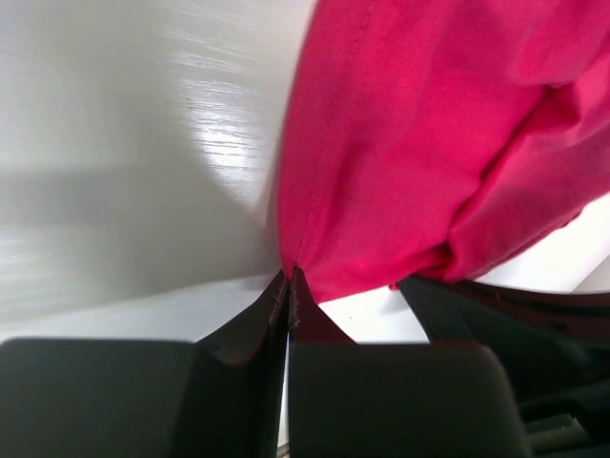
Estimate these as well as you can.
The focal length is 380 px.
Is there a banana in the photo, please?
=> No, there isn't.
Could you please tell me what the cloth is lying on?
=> A pale, shiny surface.
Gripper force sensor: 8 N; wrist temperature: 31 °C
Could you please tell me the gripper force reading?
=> 8 N
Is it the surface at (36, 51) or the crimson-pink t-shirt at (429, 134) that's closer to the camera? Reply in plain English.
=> Between the crimson-pink t-shirt at (429, 134) and the surface at (36, 51), the nearer to the camera turns out to be the surface at (36, 51).
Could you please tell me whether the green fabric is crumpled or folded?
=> The fabric is pinkish-red, not green.
